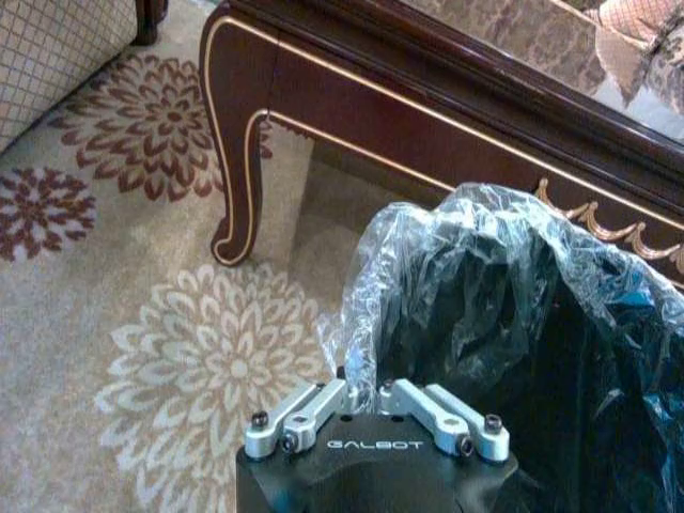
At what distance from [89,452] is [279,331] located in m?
0.35

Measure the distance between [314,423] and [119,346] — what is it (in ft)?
2.07

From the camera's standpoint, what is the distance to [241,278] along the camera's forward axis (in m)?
0.78

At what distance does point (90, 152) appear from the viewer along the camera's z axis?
843 millimetres

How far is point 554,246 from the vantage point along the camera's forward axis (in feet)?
0.75

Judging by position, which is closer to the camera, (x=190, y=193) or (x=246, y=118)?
(x=246, y=118)

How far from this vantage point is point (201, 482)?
21.48 inches

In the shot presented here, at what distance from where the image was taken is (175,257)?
76.0 centimetres

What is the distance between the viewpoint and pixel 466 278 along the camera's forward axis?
22.6cm

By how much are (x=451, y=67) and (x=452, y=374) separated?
1.331 feet

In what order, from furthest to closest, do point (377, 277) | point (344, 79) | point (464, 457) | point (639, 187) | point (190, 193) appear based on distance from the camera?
point (190, 193) → point (639, 187) → point (344, 79) → point (377, 277) → point (464, 457)

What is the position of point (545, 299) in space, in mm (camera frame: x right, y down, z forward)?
(138, 22, 240)

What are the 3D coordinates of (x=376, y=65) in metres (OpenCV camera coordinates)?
(0.046, -0.227, 0.545)

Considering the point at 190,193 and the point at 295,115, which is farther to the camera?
the point at 190,193

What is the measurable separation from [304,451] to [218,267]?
708 millimetres

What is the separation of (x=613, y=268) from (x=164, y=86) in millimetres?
1213

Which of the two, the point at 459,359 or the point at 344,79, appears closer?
the point at 459,359

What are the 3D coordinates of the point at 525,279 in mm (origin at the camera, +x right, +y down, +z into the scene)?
(122, 11, 237)

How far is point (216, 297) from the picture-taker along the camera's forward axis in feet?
2.42

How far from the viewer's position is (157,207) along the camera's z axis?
0.82 m

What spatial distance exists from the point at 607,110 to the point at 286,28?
1.668 ft

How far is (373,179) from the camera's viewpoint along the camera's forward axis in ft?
3.87

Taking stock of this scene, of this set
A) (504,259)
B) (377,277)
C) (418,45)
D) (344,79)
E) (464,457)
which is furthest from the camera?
(344,79)
